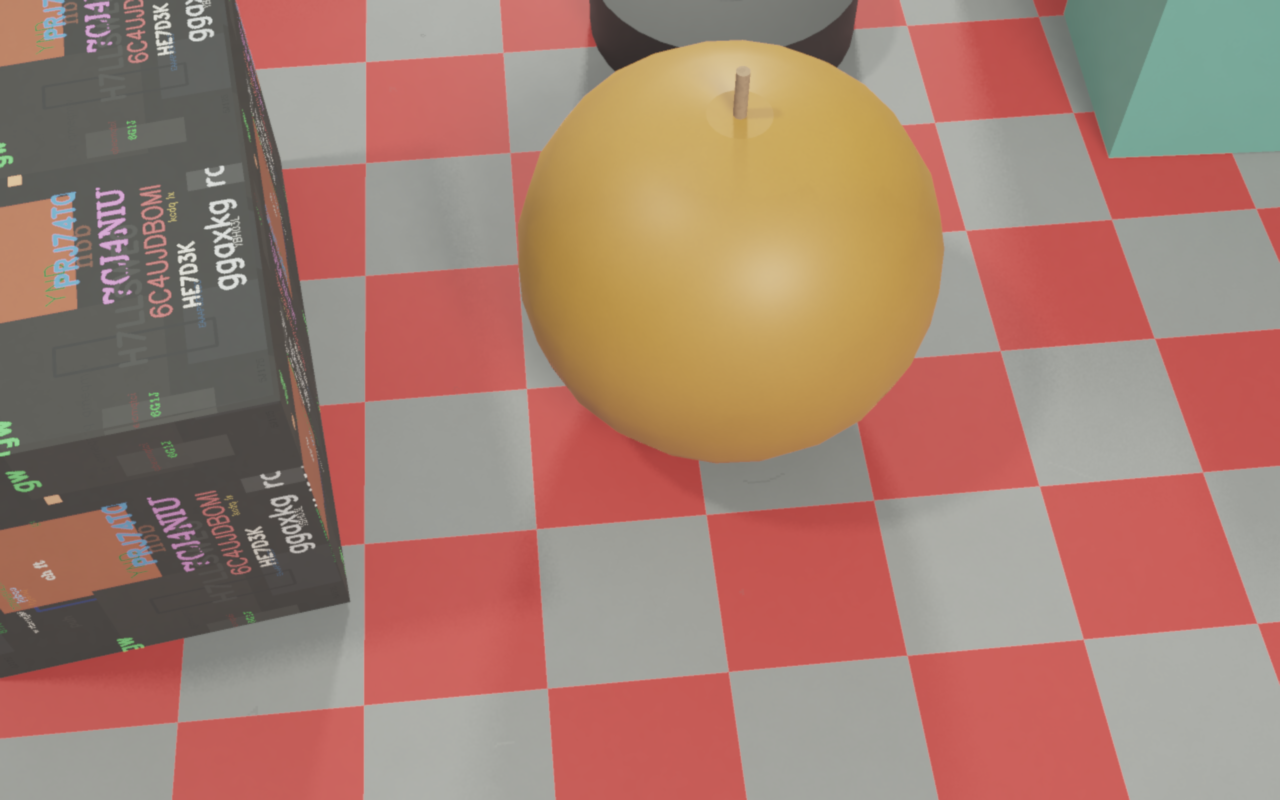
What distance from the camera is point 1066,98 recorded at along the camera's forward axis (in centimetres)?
37.3

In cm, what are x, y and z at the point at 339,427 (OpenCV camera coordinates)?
(-6.3, 0.6, 31.8)

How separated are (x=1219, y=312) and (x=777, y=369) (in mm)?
129

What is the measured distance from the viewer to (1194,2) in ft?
1.057

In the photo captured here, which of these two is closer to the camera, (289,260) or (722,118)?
(722,118)

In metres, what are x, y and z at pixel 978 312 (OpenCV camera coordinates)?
(0.075, -0.019, 0.336)

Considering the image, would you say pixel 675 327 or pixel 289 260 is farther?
pixel 289 260

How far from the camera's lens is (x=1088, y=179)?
35.8 cm

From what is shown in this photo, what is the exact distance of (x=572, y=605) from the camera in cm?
29.5

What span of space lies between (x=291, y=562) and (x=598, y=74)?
0.159 meters

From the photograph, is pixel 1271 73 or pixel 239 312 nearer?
pixel 239 312

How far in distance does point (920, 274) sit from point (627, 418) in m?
0.059

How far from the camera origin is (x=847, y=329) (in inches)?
10.38

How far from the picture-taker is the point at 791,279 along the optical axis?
0.844 feet

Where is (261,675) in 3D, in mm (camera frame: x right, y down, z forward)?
(-72, 52, 287)

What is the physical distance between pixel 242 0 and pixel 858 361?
21.2 centimetres

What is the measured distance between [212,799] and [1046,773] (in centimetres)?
15.2

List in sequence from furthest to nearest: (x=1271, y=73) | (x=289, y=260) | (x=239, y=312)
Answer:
(x=1271, y=73), (x=289, y=260), (x=239, y=312)

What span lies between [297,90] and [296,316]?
91mm

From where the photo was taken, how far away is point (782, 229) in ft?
0.842

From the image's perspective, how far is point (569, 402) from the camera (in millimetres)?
322

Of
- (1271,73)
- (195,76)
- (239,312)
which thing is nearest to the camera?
(239,312)

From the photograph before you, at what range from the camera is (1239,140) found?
359 mm
